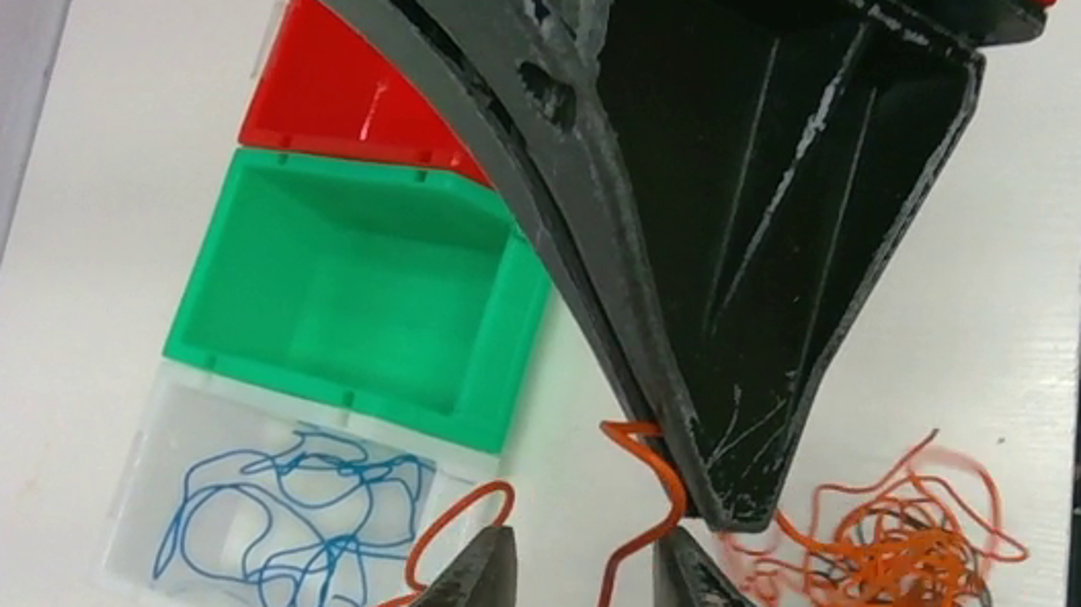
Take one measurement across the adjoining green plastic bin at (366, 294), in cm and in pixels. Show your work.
Real size ≈ 18.3 cm
Edge pixels: (207, 237), (536, 332)
Size in pixels = √((536 - 207)² + (332 - 237)²) = 342 px
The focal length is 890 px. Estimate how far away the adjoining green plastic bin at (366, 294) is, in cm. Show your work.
Distance from the camera = focal length × real size / size in pixels = 890 × 18.3 / 342 = 47.6 cm
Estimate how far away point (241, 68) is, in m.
0.595
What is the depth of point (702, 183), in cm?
12.4
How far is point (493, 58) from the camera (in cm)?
10.3
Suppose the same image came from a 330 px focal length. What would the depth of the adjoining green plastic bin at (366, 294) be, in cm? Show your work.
Distance from the camera = focal length × real size / size in pixels = 330 × 18.3 / 342 = 17.7 cm
